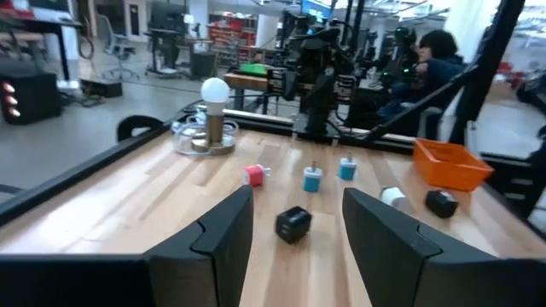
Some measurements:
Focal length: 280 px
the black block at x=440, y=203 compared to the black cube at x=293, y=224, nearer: the black cube
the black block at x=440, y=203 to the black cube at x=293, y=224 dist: 28.1 centimeters
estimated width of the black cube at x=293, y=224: 5.1 centimeters
